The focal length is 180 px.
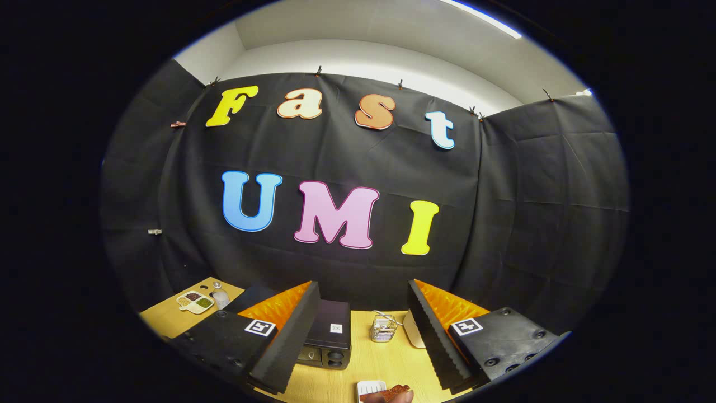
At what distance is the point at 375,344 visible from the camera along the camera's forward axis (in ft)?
1.52

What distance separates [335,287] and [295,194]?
524 mm

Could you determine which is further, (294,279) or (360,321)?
(294,279)

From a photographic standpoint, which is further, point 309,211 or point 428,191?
point 428,191

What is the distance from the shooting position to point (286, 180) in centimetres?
75.1

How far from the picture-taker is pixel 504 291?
65.9 cm

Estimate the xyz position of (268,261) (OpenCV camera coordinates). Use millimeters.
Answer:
(-443, 281, 739)

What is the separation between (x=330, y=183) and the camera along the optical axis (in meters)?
0.78

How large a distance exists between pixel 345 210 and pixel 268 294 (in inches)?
19.60

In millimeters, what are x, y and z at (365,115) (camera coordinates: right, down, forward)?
(11, -539, 811)

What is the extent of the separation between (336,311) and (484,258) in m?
0.85

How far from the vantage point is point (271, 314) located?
0.276 ft

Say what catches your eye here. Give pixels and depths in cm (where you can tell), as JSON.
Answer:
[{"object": "divided tray", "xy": [196, 303]}, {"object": "small wire basket", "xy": [384, 328]}, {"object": "person", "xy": [402, 397]}, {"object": "small white plate", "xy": [370, 388]}, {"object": "toaster oven", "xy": [328, 340], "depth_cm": 29.3}]

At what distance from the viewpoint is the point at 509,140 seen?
76.2cm

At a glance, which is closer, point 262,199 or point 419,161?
point 262,199

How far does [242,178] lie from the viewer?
0.71 m

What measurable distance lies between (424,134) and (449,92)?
0.55 meters

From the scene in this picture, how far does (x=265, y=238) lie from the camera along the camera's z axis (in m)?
0.74
